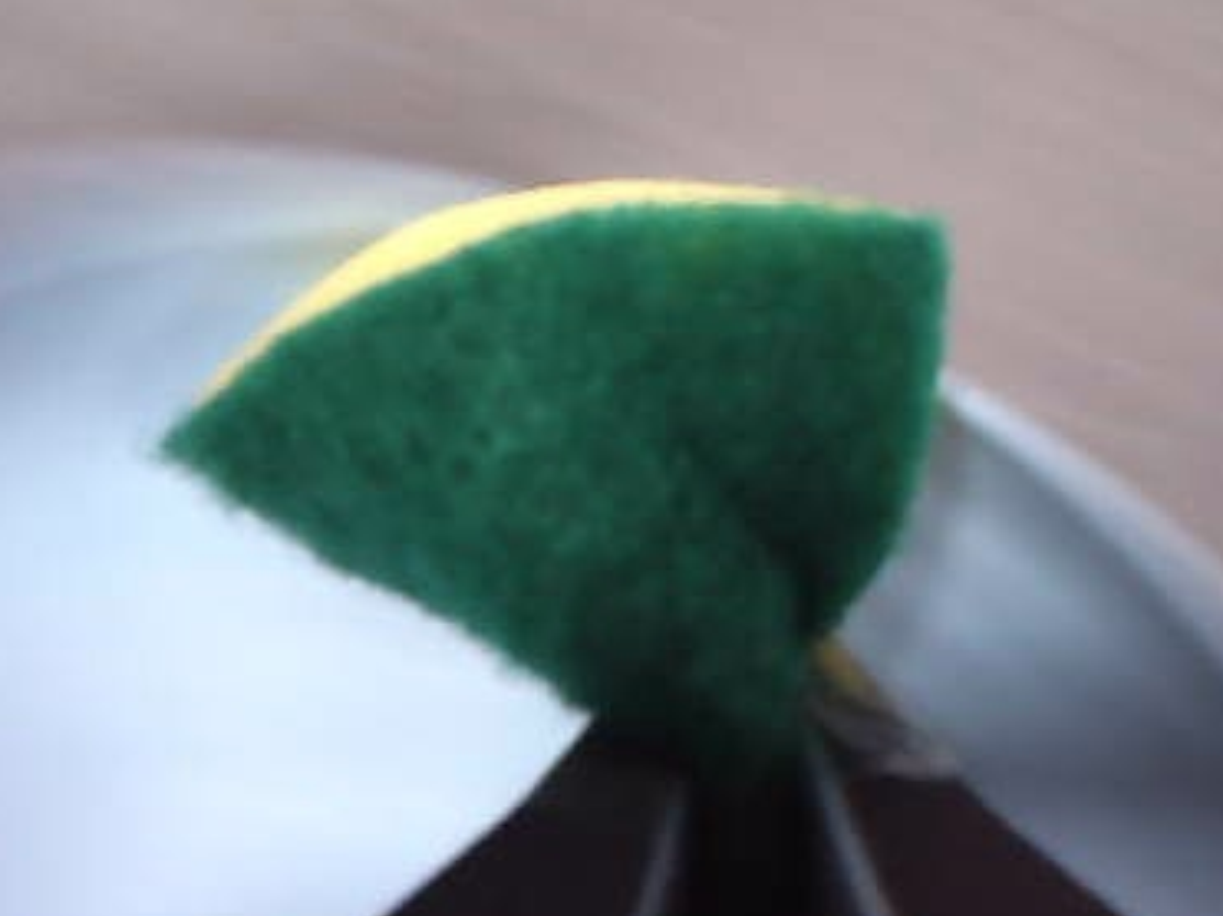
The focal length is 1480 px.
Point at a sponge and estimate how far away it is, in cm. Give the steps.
Position in the image: (611, 420)
Edge pixels: (464, 624), (678, 182)
Size in the image = √((678 - 464)² + (624 - 182)²) = 491 px
True size ≈ 3.5 cm
Depth = focal length · true size / size in the image = 1480 · 3.5 / 491 = 10.5 cm
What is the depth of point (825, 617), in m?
0.113
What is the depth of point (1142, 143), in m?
0.402
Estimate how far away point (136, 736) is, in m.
0.284
